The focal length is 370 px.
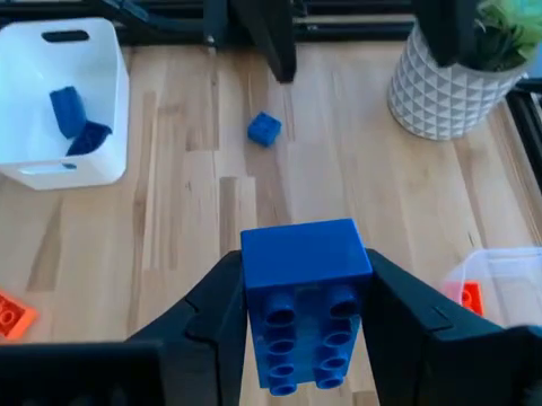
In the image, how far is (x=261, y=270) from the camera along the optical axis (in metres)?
0.09

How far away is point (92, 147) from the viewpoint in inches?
17.68

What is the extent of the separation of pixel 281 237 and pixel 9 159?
0.44 m

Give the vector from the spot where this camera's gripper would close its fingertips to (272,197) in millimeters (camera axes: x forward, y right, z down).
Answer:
(350, -6, -25)

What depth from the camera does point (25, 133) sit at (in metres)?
0.45

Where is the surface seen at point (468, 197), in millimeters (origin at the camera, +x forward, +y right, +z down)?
(475, 254, -6)

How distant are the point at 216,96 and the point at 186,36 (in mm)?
110

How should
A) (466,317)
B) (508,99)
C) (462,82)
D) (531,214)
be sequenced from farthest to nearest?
(508,99), (531,214), (462,82), (466,317)

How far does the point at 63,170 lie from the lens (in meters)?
0.41

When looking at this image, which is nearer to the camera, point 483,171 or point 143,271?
point 143,271

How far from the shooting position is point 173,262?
42.1 cm

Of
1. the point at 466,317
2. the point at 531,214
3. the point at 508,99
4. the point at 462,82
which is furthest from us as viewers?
the point at 508,99

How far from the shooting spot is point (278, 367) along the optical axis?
4.31 inches

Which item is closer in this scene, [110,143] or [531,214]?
[110,143]

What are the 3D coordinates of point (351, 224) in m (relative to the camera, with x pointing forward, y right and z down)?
(0.097, 0.021, 0.006)

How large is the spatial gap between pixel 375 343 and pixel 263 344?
3.2cm

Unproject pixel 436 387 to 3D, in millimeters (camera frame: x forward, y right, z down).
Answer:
(60, 27, 30)

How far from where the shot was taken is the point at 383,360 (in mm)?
82

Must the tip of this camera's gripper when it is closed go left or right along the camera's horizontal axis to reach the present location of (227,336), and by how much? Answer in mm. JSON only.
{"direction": "left", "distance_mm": 17}

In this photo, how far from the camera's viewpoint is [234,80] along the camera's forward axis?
530mm

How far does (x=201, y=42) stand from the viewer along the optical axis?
550 mm

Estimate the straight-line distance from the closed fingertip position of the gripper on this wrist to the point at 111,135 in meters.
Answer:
0.36

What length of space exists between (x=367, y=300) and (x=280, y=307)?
0.02 meters

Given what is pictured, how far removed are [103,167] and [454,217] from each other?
0.43m

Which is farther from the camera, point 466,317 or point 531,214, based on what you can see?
point 531,214

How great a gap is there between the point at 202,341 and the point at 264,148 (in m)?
0.44

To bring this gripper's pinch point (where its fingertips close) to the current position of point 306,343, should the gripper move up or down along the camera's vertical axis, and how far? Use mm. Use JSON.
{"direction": "down", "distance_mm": 22}
